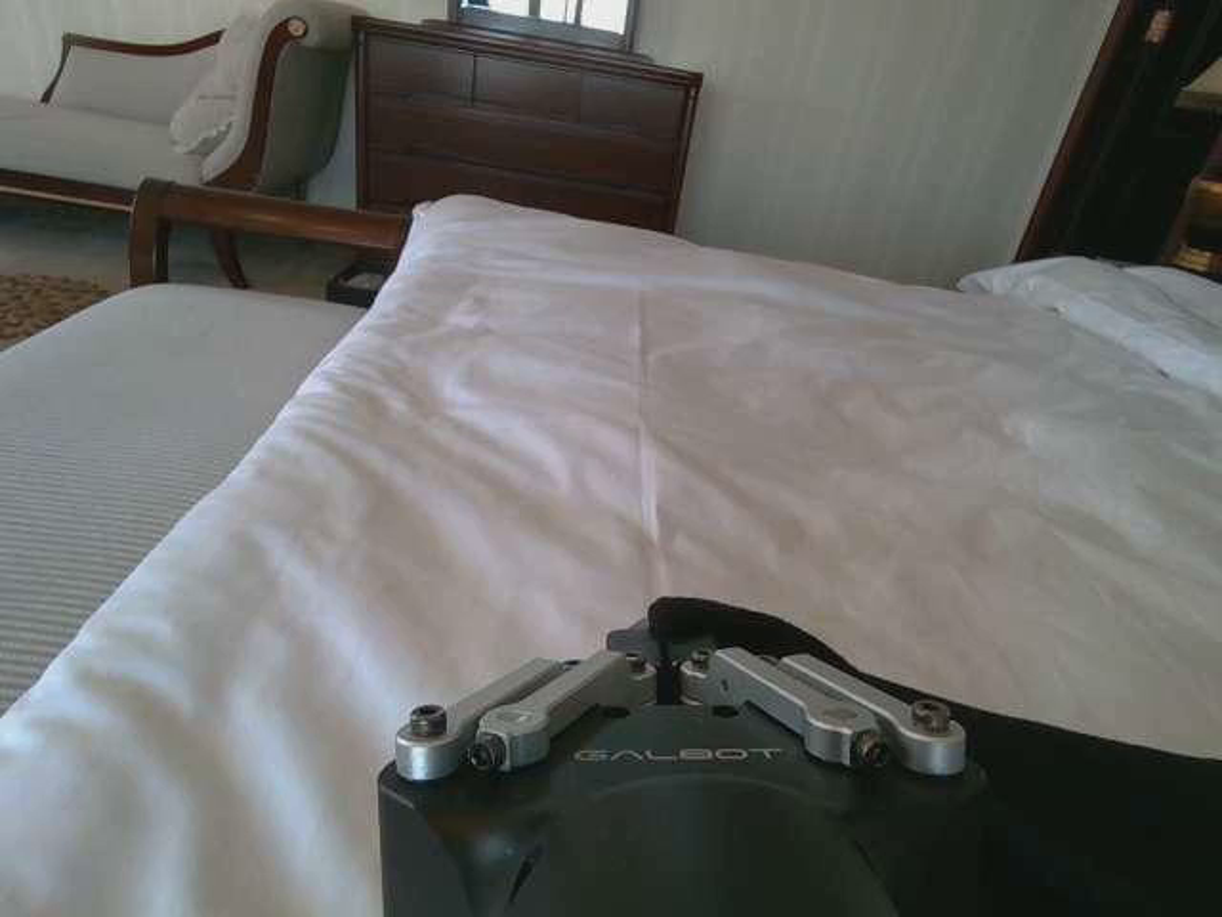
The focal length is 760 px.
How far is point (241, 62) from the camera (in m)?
2.289
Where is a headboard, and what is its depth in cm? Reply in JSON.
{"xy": [531, 123], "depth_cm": 255.1}
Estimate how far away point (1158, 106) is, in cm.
279.2
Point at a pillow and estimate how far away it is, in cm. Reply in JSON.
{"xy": [201, 123], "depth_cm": 248.6}
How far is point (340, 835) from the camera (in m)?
0.288
